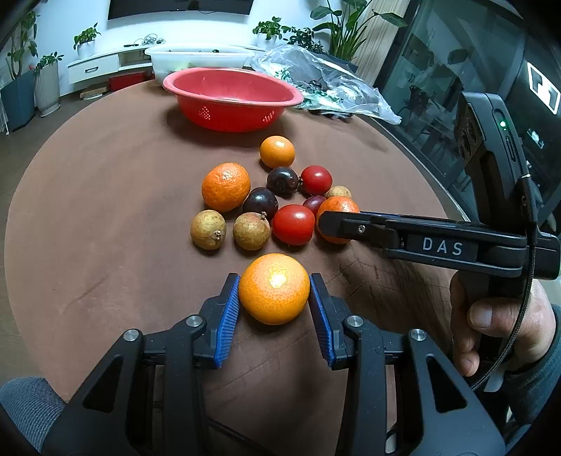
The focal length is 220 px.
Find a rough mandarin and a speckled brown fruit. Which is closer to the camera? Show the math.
Rough mandarin: at (275, 282), depth ≈ 10.1 cm
Speckled brown fruit: at (207, 225), depth ≈ 13.4 cm
Comparison: 10.1 < 13.4
Closer: rough mandarin
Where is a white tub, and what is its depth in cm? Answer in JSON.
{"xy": [170, 57], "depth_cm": 25.3}
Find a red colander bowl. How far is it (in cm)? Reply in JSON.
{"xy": [232, 100], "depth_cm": 19.2}
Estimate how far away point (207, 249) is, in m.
0.149
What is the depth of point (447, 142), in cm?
165.7
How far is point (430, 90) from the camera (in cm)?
175.8
